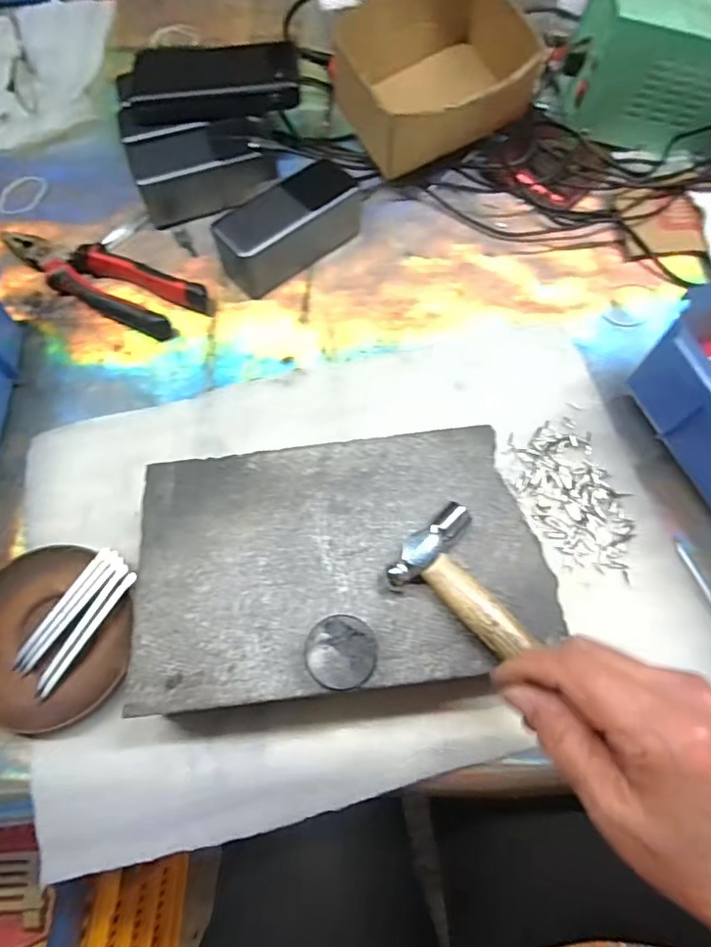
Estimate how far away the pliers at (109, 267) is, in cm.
49.4
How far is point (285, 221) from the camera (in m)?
0.460
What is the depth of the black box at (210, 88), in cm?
51.7
